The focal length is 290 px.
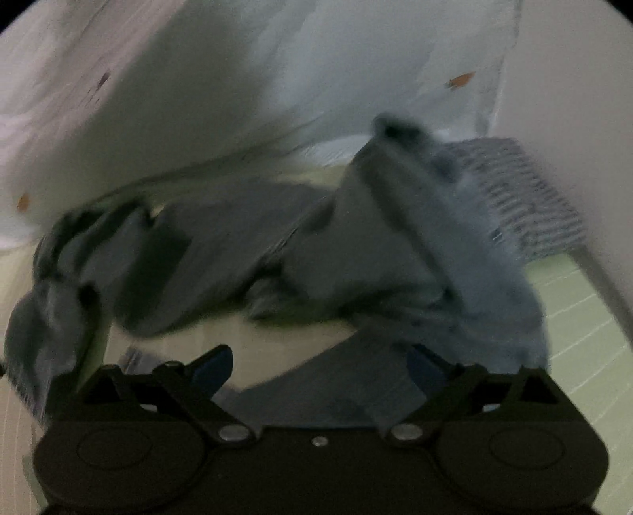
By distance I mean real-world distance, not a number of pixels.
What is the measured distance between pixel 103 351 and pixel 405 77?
502mm

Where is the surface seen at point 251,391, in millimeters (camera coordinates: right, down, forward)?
(-52, 83, 195)

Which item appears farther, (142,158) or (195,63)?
(142,158)

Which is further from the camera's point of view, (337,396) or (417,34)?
(417,34)

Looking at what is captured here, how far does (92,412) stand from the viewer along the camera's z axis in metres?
0.05

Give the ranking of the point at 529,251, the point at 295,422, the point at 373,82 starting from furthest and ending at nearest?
the point at 373,82 > the point at 529,251 > the point at 295,422

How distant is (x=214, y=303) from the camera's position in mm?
265

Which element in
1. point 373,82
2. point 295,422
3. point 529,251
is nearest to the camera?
point 295,422

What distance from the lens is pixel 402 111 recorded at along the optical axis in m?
0.38

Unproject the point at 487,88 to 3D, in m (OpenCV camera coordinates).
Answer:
(0.264, -0.299, 0.345)

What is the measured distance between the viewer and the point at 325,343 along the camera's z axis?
0.24 m

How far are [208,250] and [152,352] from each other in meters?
0.12

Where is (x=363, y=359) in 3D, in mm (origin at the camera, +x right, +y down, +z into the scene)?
(31, 64, 214)

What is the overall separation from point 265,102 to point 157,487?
0.40 meters

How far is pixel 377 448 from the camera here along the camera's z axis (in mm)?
50

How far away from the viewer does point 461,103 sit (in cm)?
36.8

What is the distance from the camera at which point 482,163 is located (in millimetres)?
324

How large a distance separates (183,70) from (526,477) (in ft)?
1.39

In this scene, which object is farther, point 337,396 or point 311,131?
point 311,131

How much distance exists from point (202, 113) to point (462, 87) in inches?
15.06

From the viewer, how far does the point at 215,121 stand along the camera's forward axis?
1.108ft

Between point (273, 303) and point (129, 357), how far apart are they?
0.506 ft

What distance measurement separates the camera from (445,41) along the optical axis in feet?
0.92
